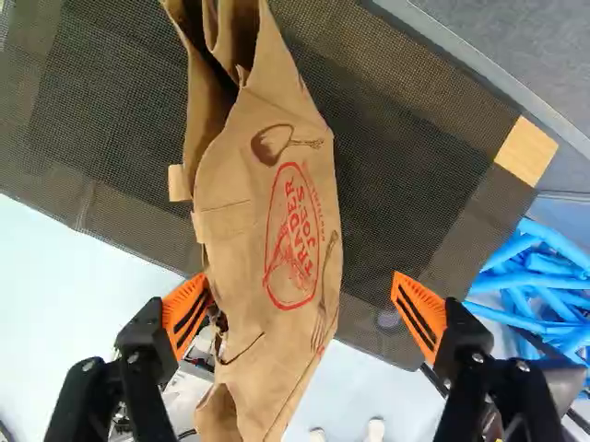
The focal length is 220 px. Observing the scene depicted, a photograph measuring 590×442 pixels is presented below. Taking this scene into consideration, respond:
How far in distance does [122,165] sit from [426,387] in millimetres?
1945

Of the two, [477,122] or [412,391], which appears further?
[412,391]

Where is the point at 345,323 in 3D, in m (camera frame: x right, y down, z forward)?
(0.100, 0.223, 0.523)

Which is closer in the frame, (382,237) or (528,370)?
(528,370)

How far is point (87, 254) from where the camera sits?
1098mm

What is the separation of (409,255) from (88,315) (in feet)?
5.346

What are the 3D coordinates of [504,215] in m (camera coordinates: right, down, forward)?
(0.442, -0.035, 0.473)

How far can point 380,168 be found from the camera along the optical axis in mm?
441

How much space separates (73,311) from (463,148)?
1843 millimetres

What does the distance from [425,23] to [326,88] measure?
202mm

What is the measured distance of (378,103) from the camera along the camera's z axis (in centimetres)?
41.3

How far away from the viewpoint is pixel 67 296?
1141mm

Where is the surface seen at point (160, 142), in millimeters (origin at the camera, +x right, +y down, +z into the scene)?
(-273, -170, 417)

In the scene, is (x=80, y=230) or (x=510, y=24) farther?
(x=80, y=230)

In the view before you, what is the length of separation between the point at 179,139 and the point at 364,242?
0.425 meters

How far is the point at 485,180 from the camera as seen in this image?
1.490ft

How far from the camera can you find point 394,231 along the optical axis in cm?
47.4

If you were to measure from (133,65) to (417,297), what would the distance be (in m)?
0.567

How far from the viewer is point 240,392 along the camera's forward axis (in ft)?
0.603

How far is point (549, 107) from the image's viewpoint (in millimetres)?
402

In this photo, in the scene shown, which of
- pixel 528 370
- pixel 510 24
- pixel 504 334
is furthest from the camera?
pixel 504 334

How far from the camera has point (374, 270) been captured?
0.494 metres

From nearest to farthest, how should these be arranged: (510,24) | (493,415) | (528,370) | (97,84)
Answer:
(528,370), (510,24), (97,84), (493,415)
